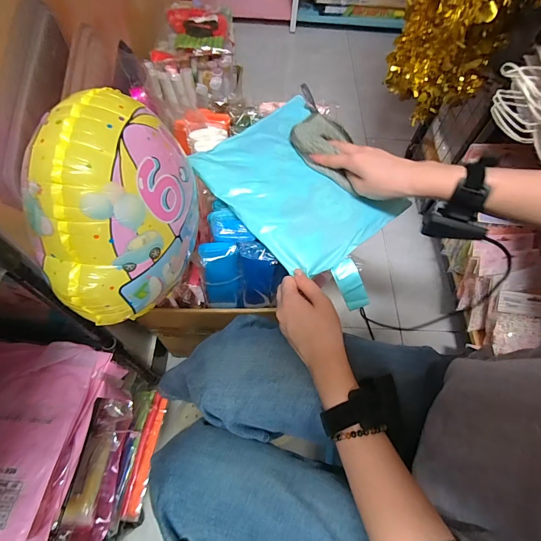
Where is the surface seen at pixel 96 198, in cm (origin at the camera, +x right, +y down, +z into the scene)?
(-13.5, -5.6, 25.8)

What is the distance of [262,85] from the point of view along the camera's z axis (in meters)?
2.173

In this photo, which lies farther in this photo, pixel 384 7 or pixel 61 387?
pixel 384 7

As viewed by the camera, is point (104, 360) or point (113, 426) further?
point (113, 426)

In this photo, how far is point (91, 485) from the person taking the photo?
505mm

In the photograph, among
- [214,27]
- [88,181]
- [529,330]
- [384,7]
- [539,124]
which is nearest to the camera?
[88,181]

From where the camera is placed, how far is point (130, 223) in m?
0.279

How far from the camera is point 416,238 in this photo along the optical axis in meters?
1.010

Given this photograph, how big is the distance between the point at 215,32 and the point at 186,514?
79.7 cm

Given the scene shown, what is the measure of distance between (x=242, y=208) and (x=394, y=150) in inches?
46.59

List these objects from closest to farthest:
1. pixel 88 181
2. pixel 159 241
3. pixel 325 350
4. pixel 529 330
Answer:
pixel 88 181, pixel 159 241, pixel 325 350, pixel 529 330

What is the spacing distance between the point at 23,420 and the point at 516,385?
1.702ft

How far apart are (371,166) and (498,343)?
2.024ft

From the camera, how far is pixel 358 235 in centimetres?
43.8

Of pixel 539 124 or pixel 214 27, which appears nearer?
pixel 539 124

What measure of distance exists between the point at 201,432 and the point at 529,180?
462 mm

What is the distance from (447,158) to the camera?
1.046 meters

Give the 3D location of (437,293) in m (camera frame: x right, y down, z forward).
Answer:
(0.504, 0.070, 1.002)

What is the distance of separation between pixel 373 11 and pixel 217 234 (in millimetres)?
2100

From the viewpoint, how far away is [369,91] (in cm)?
183.3

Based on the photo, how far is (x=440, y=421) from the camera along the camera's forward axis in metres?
0.360

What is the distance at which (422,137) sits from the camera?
1246 mm

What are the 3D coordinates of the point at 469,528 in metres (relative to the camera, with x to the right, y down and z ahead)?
(0.190, 0.246, 0.316)
